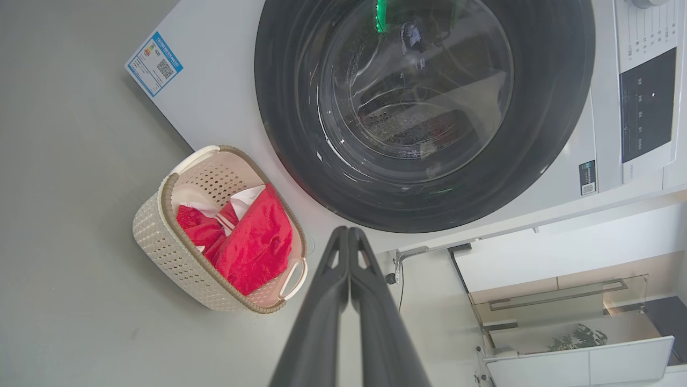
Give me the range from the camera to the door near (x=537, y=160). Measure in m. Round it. Approx. 0.37 metres
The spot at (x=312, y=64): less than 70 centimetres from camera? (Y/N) Y
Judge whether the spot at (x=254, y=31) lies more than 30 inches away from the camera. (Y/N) N
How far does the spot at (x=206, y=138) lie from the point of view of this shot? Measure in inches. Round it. Approx. 18 inches
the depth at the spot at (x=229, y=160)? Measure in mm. Approx. 470 millimetres
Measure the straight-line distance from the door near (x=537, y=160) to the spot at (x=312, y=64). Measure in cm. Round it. Approx. 36 centimetres
